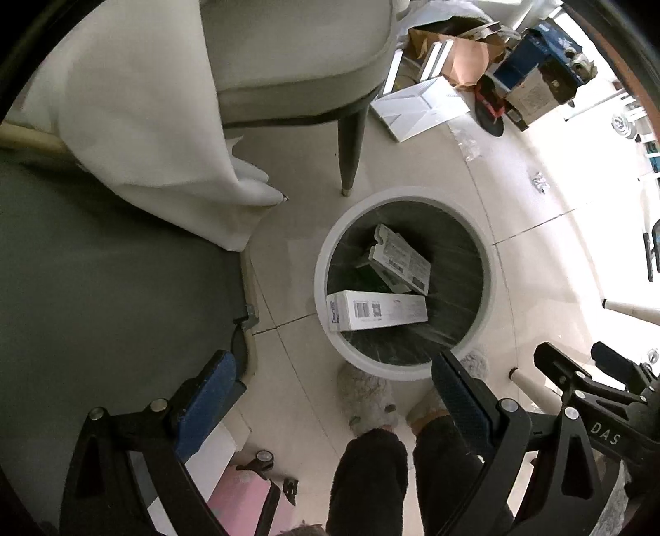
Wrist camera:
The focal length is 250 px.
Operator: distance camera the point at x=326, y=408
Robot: 58.0 centimeters
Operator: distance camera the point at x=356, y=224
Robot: 32.5 centimeters
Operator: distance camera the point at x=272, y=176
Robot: 54.0 centimeters
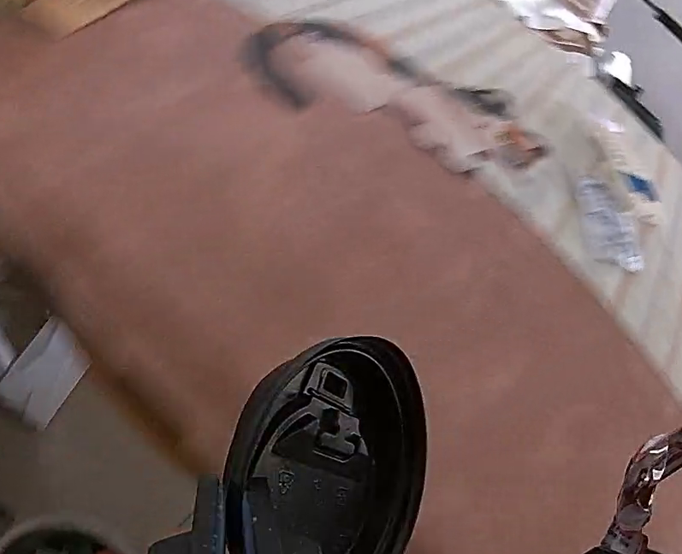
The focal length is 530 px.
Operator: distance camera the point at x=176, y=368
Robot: 27.5 centimeters
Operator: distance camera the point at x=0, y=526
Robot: 71.0 centimeters
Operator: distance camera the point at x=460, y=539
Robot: 28.1 centimeters
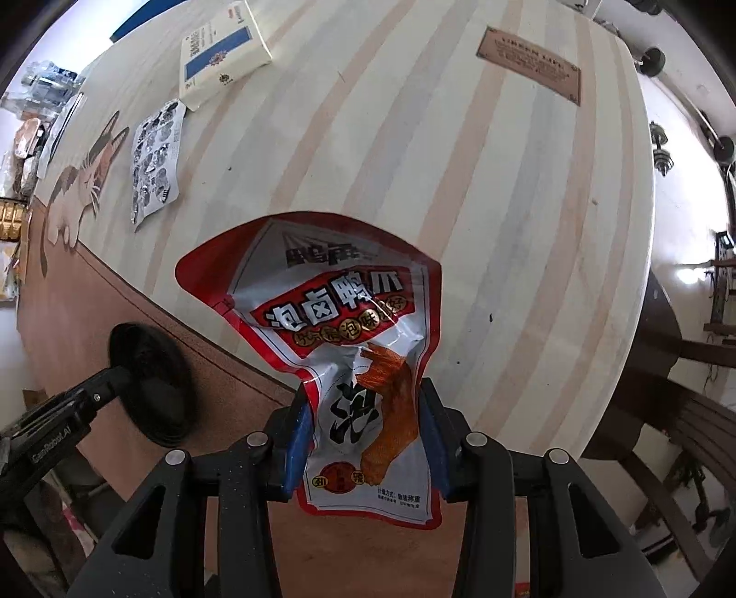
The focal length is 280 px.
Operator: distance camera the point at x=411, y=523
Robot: 8.6 centimeters
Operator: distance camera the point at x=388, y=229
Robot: 12.5 centimeters
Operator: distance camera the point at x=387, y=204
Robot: 12.4 centimeters
